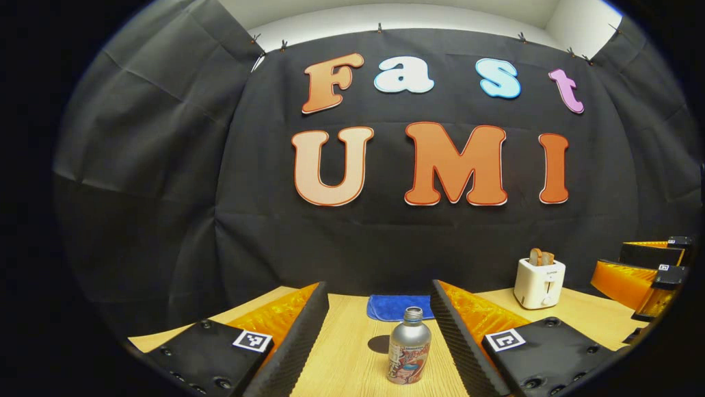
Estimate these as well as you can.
Input: If you measured from the camera, would point (522, 270) or point (241, 69) be closer? Tell me briefly.
Output: It's point (522, 270).
Input: If you measured from the camera, would point (466, 281) or point (226, 200) be closer? Tell me briefly.
Output: It's point (466, 281).
Input: If you measured from the camera, would point (399, 41) or point (544, 201) be closer? Tell me briefly.
Output: It's point (544, 201).
Input: What's the depth of point (485, 85) in this frame? Tell me briefly.
Output: Roughly 658 mm from the viewpoint.
Input: Tell me the distance between point (466, 281) and point (544, 201). Tell me briefly.
Output: Close to 459 mm.
Input: Please estimate how far point (522, 270) lies from point (241, 69). Tell me briefly.
Output: approx 1639 mm
